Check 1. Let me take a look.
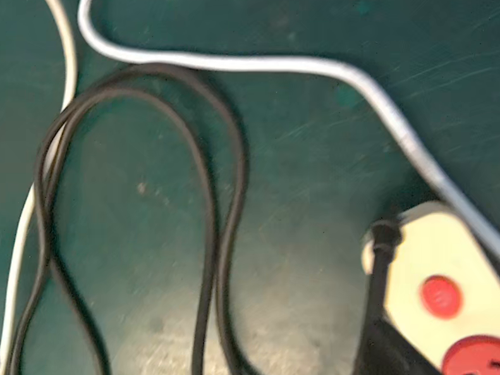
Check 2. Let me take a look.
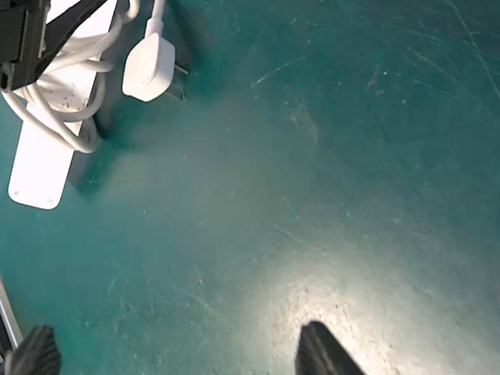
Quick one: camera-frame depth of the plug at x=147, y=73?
Around 9.6 inches
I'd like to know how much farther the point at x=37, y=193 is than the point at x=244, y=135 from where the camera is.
Around 4.3 inches
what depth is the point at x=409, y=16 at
Around 7.4 inches
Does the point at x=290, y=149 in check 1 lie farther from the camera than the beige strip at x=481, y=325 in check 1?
Yes
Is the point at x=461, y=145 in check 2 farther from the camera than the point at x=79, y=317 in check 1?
No
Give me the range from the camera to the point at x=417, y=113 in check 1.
Around 9.2 inches
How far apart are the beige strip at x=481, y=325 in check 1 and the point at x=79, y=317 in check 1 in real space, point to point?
Around 9.2 inches
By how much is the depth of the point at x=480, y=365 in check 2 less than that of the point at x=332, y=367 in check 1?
3.0 inches
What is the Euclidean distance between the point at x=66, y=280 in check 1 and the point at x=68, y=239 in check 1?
Around 1.1 inches
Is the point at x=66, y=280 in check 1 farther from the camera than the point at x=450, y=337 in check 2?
Yes
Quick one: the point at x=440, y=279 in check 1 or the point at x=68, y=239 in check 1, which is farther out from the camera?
The point at x=68, y=239 in check 1
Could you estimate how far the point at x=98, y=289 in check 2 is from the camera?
Around 13.2 inches
